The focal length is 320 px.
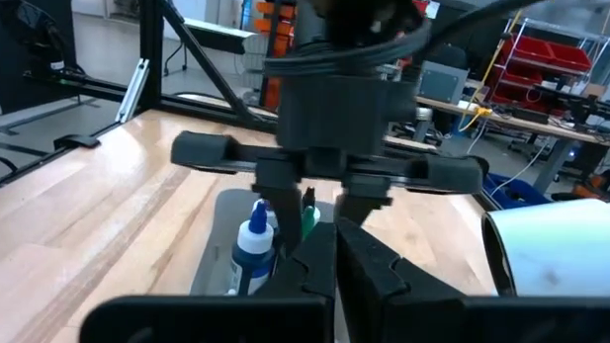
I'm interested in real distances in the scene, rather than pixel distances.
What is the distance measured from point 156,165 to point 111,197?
4.26 inches

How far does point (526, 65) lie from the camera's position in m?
3.493

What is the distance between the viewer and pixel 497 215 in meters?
0.322

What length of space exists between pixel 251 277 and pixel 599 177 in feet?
9.928

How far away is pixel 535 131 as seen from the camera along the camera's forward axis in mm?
2340

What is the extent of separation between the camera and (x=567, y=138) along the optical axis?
2.379 metres

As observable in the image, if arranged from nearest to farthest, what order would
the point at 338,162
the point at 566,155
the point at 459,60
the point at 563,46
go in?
the point at 338,162, the point at 459,60, the point at 566,155, the point at 563,46

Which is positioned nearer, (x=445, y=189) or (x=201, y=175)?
(x=445, y=189)

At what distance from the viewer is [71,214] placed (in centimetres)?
36.8

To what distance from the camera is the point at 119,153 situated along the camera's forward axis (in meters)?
0.520

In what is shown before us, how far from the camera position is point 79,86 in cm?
73.9

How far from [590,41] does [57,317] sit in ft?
16.935

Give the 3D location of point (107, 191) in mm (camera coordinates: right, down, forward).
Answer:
(-262, 26, 424)

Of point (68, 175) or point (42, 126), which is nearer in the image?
point (68, 175)

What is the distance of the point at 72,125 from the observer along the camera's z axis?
2.386m

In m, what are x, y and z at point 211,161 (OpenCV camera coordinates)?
(-0.055, -0.006, 0.189)

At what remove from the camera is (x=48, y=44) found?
27.05 inches

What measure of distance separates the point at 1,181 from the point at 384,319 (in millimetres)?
517

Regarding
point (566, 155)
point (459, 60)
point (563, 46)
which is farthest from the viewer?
point (563, 46)

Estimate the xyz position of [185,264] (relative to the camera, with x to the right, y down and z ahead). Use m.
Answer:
(-0.126, 0.098, 0.337)

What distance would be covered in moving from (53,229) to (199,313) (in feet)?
1.322

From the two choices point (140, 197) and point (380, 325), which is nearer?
point (380, 325)

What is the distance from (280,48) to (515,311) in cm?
266.0
